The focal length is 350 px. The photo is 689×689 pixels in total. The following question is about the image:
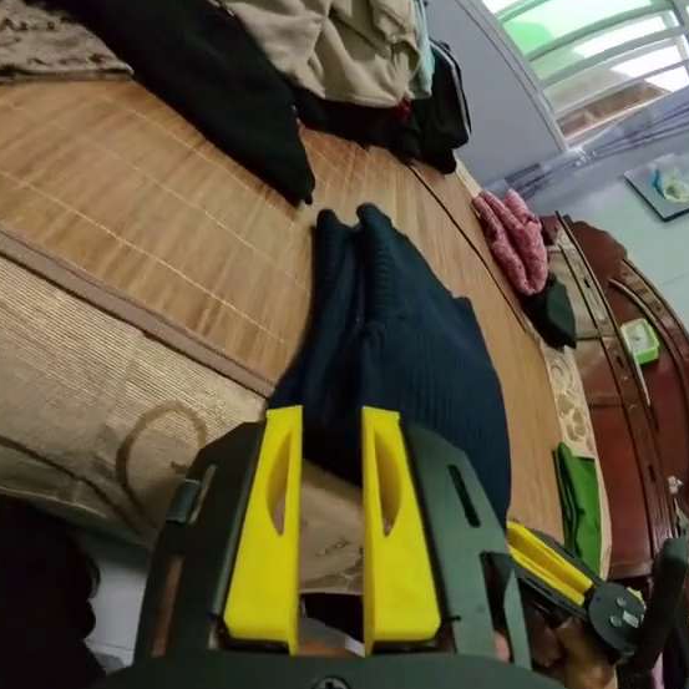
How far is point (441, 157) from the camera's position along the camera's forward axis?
3.622 ft

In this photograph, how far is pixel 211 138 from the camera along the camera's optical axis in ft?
1.117

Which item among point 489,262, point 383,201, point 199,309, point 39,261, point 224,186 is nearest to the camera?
point 39,261

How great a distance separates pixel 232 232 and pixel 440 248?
601 millimetres

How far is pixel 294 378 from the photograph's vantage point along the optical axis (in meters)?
0.263

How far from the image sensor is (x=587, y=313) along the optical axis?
5.447 ft

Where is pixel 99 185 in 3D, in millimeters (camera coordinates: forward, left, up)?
(218, 180, 130)

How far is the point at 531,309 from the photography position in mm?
1404

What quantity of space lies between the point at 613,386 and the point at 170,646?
1.830 metres

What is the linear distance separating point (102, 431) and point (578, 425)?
1.562 m

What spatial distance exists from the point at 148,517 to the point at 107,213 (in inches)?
9.34

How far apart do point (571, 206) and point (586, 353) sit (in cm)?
158.7

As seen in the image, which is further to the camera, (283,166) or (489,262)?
(489,262)

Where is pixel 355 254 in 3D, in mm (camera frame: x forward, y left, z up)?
(378, -12, 97)

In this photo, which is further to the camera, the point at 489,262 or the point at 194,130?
the point at 489,262

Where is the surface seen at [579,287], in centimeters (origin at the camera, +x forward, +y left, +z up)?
(178.8, -134.2, 38.5)

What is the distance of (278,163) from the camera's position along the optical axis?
375mm

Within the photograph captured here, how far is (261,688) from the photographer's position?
1.41 inches

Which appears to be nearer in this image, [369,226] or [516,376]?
[369,226]

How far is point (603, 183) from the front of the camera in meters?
2.294

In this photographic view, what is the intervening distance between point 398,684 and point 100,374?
0.713 ft

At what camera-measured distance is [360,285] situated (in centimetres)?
34.4

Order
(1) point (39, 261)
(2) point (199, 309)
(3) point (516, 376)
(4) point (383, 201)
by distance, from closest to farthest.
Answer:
(1) point (39, 261), (2) point (199, 309), (4) point (383, 201), (3) point (516, 376)
